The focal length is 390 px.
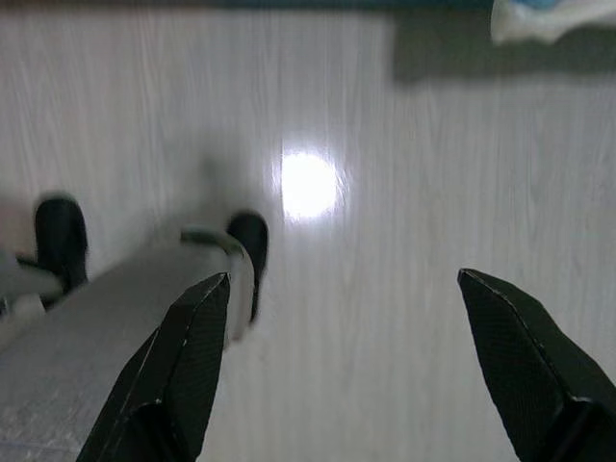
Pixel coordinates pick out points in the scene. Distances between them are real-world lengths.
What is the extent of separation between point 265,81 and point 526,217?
0.495 meters

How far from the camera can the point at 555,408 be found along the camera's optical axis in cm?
6.8

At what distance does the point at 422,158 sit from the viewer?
0.638m

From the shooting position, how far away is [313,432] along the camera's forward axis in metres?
0.688

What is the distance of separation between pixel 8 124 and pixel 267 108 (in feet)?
1.247

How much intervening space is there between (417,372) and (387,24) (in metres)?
0.585

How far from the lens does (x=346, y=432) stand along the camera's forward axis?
2.278 ft

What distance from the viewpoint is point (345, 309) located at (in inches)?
26.07

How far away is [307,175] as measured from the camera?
622mm

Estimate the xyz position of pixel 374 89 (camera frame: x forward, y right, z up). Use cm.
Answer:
(61.6, 10.4, 21.6)

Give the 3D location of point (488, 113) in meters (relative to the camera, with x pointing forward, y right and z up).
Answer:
(0.645, 0.298, 0.188)

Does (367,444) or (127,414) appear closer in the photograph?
(127,414)

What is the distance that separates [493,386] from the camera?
3.70 inches

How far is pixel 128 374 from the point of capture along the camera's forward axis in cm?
7.3

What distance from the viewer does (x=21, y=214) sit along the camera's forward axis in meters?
0.593

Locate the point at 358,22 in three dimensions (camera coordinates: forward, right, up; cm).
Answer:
(60.2, 7.7, 31.6)

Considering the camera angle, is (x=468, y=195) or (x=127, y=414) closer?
(x=127, y=414)

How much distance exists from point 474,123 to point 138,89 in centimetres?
53.2

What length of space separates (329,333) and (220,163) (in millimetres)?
335

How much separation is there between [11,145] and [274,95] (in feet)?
1.317
